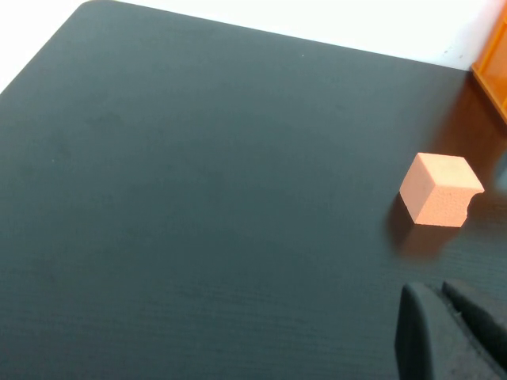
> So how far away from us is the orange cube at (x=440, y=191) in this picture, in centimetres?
roughly 32 cm
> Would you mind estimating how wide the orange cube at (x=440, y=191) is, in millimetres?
roughly 52 mm
